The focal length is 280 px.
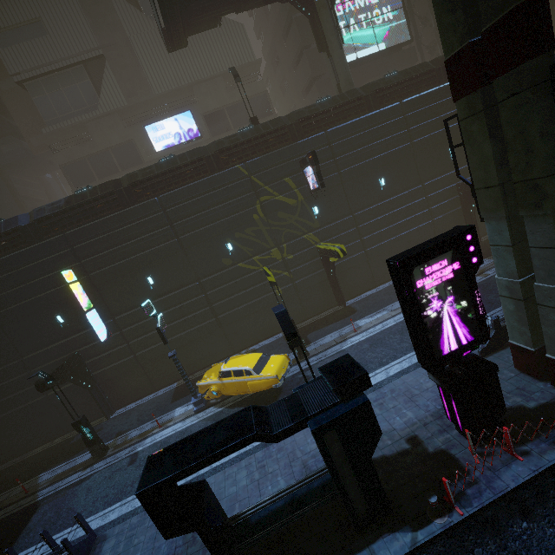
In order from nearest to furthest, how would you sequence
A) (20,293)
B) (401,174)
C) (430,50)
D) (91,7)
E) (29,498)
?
(29,498), (20,293), (401,174), (91,7), (430,50)

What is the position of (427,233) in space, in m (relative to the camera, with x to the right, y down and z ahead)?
(11.77, -3.44, 21.83)

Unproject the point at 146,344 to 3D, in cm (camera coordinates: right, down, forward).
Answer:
(-886, 456, 1884)

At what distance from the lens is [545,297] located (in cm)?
775

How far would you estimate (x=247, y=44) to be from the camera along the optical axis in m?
30.8

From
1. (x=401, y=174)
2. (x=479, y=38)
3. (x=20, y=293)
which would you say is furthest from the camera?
(x=401, y=174)

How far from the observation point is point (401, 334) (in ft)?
47.6

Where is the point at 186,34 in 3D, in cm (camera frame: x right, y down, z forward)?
(-699, -1875, 2139)

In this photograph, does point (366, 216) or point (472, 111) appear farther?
point (366, 216)

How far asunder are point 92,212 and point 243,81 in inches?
943

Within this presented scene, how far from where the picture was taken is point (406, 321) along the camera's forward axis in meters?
7.53

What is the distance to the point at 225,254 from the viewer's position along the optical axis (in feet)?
62.7

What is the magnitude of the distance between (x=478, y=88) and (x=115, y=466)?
20172 mm

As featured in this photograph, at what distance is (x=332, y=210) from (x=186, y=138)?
2064cm

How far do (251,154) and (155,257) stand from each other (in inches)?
368

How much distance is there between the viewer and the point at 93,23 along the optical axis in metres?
27.9

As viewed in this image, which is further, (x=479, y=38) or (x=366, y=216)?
(x=366, y=216)

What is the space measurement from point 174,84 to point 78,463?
3444 cm

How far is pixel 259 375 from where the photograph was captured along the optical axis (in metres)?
12.9

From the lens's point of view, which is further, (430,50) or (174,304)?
(430,50)

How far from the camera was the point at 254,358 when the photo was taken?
13.7 metres

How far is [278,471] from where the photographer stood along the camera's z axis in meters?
9.76

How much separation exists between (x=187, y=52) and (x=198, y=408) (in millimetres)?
35033
